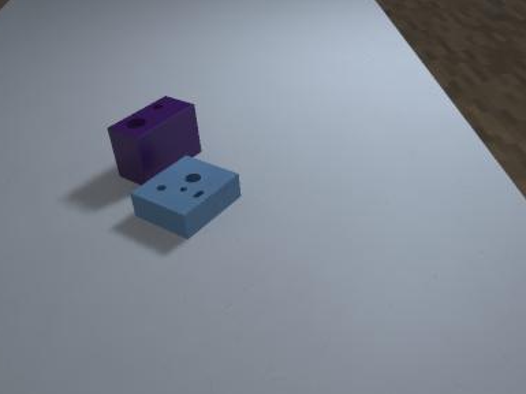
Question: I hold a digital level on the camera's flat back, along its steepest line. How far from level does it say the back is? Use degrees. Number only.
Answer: 55

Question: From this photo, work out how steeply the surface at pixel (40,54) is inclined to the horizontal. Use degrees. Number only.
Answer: 0

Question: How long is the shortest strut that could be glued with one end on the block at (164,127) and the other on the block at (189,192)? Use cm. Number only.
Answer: 2.3

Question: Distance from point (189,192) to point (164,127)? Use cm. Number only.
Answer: 8.8

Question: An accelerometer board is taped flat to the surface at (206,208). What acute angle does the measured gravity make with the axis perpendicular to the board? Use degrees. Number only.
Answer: 89

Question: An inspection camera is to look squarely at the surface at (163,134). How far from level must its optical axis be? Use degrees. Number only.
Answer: 0

